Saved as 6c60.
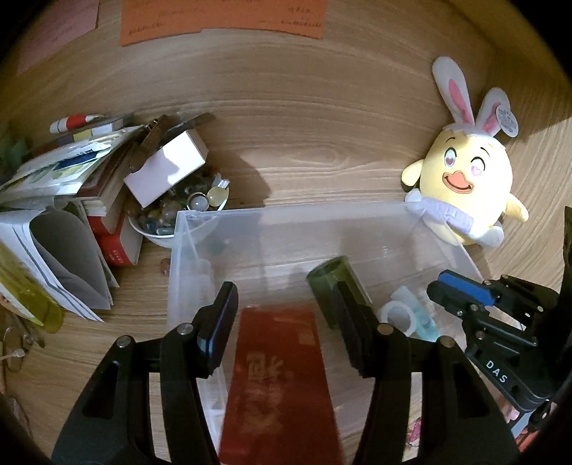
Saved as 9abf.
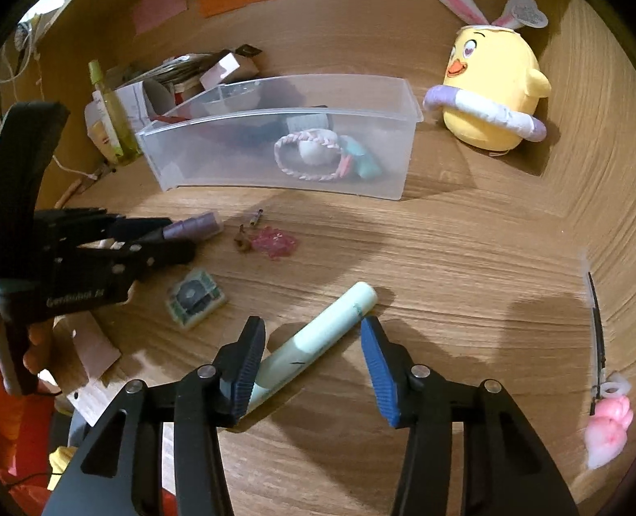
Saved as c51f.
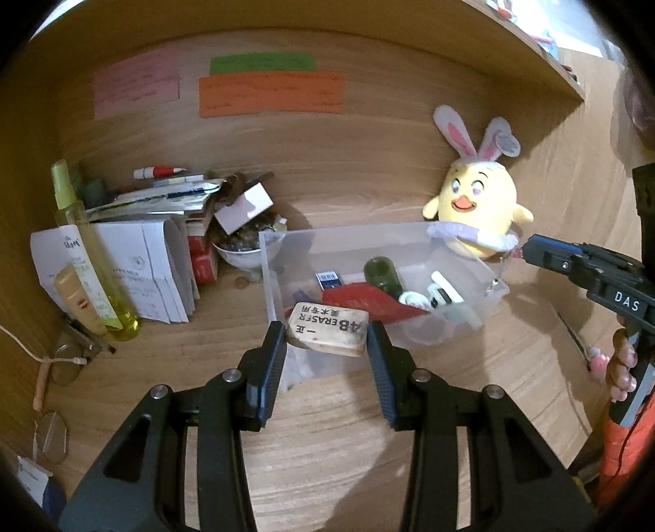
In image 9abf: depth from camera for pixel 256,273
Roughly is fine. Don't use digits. sixteen centimetres
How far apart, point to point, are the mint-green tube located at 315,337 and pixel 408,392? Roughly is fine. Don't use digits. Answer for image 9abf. five centimetres
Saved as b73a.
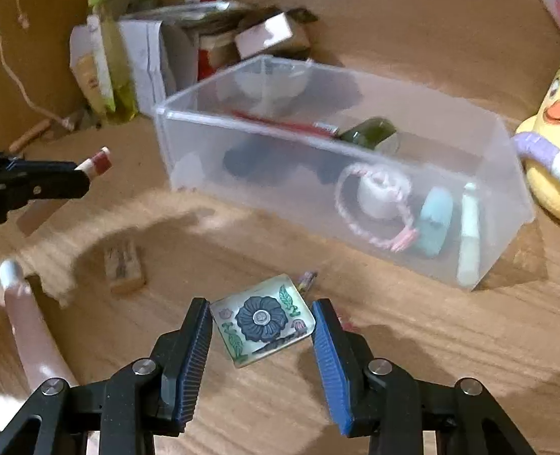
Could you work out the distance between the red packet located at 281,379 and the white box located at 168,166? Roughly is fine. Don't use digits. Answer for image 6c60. seventeen centimetres
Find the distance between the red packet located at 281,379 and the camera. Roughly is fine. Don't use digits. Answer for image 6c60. ten centimetres
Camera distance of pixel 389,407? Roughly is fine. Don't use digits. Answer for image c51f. seven centimetres
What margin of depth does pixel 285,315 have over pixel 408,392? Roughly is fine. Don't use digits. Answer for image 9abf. seven centimetres
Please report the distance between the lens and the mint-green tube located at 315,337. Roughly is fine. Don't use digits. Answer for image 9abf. eleven centimetres
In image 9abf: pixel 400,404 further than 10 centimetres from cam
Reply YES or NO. NO
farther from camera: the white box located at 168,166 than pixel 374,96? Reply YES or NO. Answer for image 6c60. NO
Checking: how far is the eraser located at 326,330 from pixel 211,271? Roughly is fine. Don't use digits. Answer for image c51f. twenty-three centimetres
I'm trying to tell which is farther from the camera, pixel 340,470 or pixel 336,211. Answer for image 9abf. pixel 336,211
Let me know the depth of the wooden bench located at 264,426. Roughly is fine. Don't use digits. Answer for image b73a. thirteen centimetres
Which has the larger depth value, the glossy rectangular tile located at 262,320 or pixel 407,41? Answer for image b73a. pixel 407,41
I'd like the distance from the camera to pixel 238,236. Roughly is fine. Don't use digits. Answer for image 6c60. eighteen centimetres
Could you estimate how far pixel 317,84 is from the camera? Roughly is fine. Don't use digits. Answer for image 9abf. twenty-six centimetres
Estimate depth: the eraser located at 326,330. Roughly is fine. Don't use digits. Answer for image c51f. twelve centimetres
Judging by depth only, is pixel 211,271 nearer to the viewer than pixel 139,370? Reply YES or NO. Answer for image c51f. NO
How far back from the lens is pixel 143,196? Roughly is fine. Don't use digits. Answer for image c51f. twenty-two centimetres
